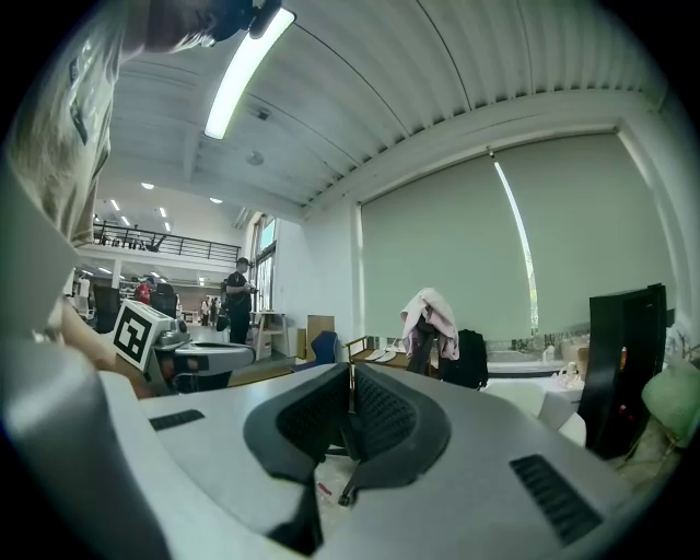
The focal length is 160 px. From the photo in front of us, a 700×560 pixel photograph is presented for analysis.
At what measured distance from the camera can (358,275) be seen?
2.114m

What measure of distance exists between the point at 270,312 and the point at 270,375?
1.122m

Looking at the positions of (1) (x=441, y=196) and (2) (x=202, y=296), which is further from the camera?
(2) (x=202, y=296)

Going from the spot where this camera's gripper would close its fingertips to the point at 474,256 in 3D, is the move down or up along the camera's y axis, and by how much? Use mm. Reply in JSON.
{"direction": "up", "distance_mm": 280}

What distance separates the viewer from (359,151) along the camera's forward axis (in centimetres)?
174.7

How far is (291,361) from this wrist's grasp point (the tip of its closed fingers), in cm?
288.3

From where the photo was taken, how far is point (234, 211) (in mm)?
6551

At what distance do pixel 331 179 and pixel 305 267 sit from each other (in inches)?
58.43

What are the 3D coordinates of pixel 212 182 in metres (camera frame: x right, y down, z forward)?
(-2.115, -1.496, 1.834)

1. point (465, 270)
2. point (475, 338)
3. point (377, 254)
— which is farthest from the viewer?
point (377, 254)

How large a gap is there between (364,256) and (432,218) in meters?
0.973

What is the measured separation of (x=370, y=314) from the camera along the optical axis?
205.8cm

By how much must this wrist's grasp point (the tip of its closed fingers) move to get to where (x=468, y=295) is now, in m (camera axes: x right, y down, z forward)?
(1.082, 0.087, 1.235)

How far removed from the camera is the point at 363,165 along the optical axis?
6.380 ft

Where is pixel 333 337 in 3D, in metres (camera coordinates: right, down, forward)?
(-0.236, 0.692, 1.943)

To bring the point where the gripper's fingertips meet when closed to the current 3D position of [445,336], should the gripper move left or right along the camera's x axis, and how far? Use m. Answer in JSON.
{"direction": "right", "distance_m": 0.457}

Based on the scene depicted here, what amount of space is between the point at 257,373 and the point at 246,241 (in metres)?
6.426

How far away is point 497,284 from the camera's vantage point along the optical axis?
3.872ft

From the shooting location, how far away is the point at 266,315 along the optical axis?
2976 millimetres

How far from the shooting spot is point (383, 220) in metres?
2.043

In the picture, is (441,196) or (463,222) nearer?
(463,222)

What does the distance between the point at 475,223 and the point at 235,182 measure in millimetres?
3281

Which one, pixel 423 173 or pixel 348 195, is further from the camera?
pixel 348 195

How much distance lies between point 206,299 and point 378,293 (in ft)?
25.309

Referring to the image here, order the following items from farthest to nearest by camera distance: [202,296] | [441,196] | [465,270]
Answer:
[202,296] > [441,196] > [465,270]

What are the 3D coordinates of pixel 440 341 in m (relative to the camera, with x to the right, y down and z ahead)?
(0.440, 0.306, 0.743)

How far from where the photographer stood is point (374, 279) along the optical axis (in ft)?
6.770
